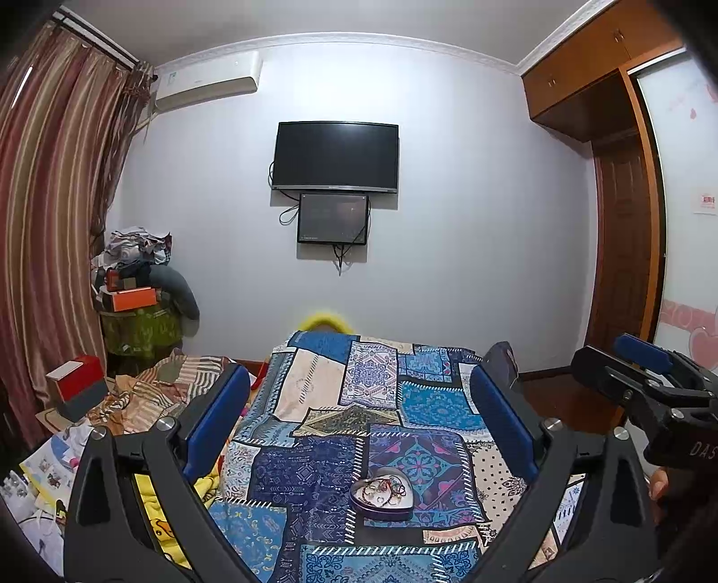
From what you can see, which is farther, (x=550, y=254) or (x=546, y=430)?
(x=550, y=254)

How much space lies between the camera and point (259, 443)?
479 millimetres

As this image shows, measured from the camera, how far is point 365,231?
153.3 centimetres

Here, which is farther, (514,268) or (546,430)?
(514,268)

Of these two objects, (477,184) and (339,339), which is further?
(477,184)

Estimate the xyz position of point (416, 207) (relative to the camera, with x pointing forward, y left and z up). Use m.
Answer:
(1.594, -0.343, 0.490)

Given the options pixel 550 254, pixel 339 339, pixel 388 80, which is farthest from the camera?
pixel 550 254

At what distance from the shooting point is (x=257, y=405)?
25.90 inches

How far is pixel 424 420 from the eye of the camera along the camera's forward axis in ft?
2.06

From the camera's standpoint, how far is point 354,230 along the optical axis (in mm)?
1526

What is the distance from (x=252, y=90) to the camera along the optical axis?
142.5cm

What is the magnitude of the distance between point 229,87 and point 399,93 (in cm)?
116.1

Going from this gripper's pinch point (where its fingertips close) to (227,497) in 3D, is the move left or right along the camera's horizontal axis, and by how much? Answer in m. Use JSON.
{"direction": "left", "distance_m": 0.241}

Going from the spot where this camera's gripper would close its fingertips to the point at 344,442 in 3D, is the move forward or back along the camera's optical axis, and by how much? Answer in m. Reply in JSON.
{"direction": "forward", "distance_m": 0.344}

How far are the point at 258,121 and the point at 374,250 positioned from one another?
3.790ft

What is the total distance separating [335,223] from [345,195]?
0.17m

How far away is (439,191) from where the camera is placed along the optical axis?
5.191 feet

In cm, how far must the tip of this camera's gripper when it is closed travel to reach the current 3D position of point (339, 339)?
86.7

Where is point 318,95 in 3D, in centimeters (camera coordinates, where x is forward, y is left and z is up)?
(145.6, 27.0, 125.8)

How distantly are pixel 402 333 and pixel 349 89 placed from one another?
5.368ft

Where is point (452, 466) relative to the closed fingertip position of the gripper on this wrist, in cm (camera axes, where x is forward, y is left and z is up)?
(27.7, -16.9, -28.9)

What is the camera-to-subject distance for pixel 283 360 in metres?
0.81

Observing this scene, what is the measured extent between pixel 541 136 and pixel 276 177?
6.416ft

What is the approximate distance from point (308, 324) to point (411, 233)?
84.1 centimetres

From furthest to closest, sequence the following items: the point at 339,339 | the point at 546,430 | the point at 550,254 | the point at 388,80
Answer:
the point at 550,254, the point at 388,80, the point at 339,339, the point at 546,430

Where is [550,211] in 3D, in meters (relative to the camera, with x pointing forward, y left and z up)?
(1.625, -1.411, 0.570)

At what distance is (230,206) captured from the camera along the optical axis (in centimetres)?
154.4
